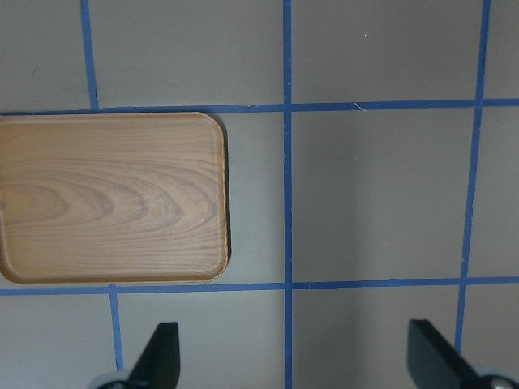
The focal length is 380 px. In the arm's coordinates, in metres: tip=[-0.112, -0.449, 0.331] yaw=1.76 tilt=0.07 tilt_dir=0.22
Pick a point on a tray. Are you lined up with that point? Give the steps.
Tray: pixel (114, 198)
Going straight down, the gripper lands at: (270, 193)
Gap right in the image ~ -0.204 m
Gap up in the image ~ -0.003 m
Image right, in the arm's axes = (cos(yaw), sin(yaw)) = (cos(1.76), sin(1.76)) = (-0.188, 0.982)
Image up, in the arm's axes = (-sin(yaw), cos(yaw)) = (-0.982, -0.188)
Move = gap right * image right + gap up * image up = -0.204 * (-0.188, 0.982) + (-0.003) * (-0.982, -0.188) = (0.041, -0.200) m
Goal = tip + move = (-0.112, -0.449) + (0.041, -0.200) = (-0.071, -0.649) m
Distance to move = sqrt(0.041**2 + (-0.200)**2) = 0.204 m
Lined up (within 0.02 m)? 0.204 >= 0.02, so no
